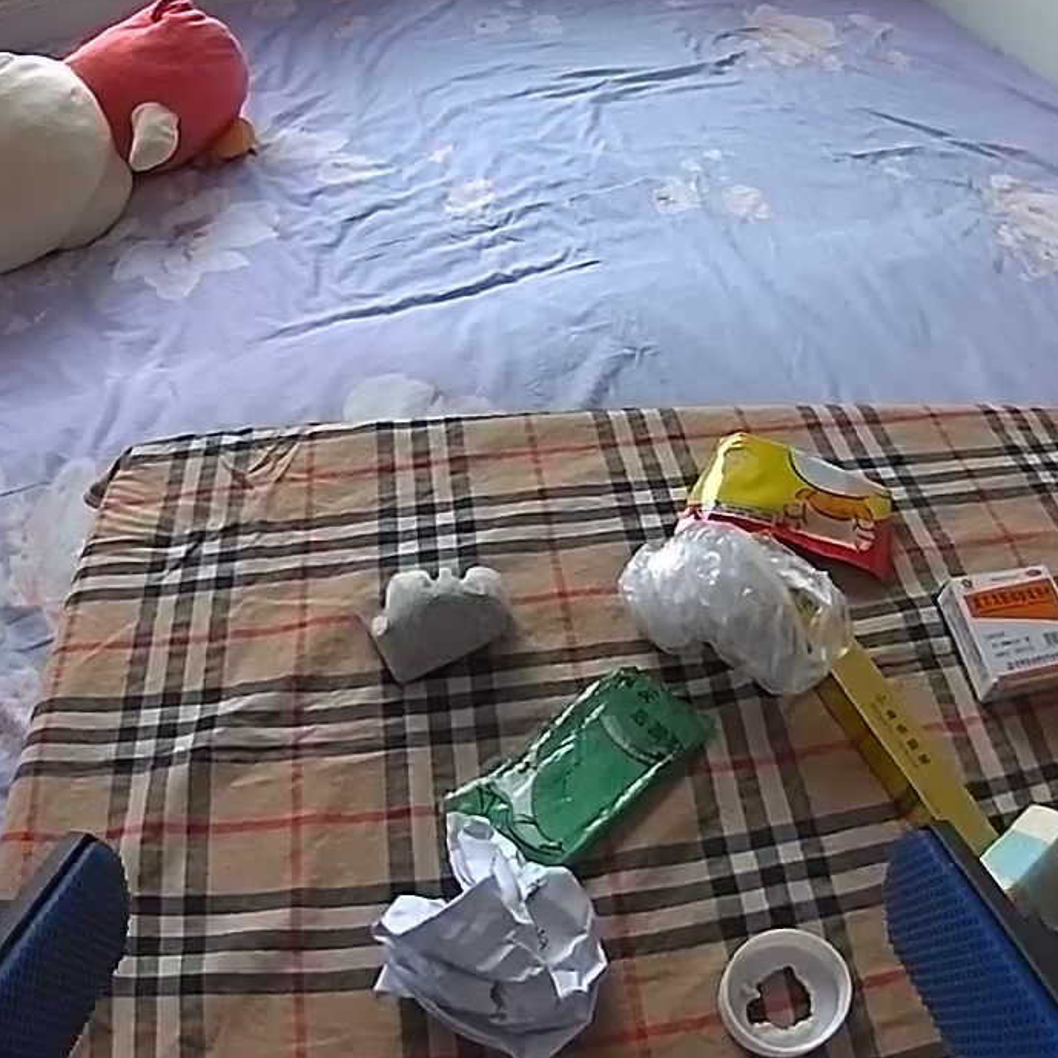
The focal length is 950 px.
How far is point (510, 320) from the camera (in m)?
0.860
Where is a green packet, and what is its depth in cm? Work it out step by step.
Pixel: (619, 736)
Edge pixels: (547, 726), (618, 818)
Span in pixels = √((618 − 547)² + (818 − 726)²) = 116 px
Actual span ≈ 4.0 cm
Distance from the camera = focal length × actual span / span in pixels = 950 × 4.0 / 116 = 32.8 cm
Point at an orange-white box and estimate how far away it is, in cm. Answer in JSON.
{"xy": [1012, 624], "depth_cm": 32.6}
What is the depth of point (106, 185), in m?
0.961
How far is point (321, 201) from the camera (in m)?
1.017
